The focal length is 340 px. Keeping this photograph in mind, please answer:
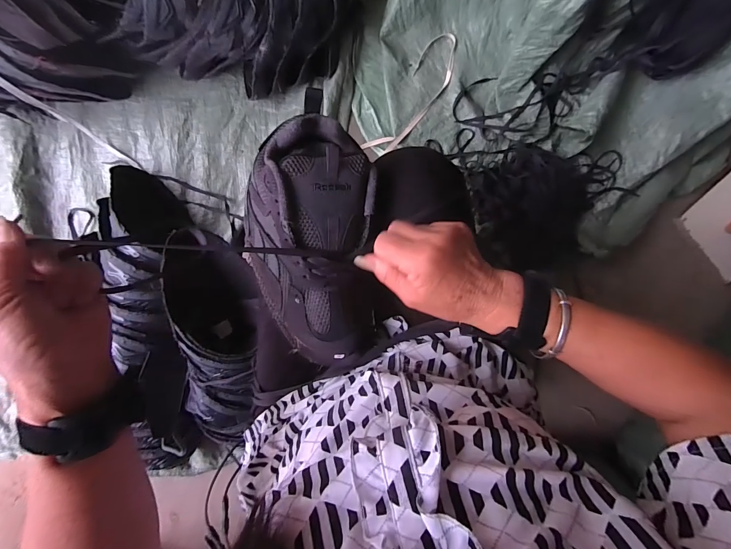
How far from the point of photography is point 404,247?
10.97 inches

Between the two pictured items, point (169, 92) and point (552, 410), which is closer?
point (169, 92)

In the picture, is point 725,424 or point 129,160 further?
point 129,160

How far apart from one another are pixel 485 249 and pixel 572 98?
39.8 centimetres

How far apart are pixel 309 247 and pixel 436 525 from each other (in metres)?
0.228

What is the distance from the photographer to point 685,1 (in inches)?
21.67

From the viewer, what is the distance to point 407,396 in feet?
0.955

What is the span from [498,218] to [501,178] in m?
0.087

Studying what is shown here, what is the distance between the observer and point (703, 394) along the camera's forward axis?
243mm

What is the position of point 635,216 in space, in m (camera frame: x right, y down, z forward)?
(0.598, -0.128, 0.761)

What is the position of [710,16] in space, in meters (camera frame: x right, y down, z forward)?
(0.558, -0.417, 0.555)

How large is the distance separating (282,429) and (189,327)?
0.309 meters

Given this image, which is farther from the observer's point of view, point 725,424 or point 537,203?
point 537,203

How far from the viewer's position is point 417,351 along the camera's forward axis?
0.360 meters

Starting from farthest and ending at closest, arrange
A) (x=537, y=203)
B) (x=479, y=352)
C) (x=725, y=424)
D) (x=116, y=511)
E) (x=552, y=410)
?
(x=552, y=410)
(x=537, y=203)
(x=479, y=352)
(x=116, y=511)
(x=725, y=424)

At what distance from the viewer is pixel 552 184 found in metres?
0.708

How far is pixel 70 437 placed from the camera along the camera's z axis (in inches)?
9.26

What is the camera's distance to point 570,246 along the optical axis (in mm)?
725

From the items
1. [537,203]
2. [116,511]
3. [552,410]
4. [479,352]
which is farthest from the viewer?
[552,410]

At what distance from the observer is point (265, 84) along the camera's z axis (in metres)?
0.659

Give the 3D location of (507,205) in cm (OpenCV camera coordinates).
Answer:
(30.1, -14.4, 72.5)

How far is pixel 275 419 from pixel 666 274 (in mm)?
1041

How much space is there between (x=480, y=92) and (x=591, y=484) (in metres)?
0.774
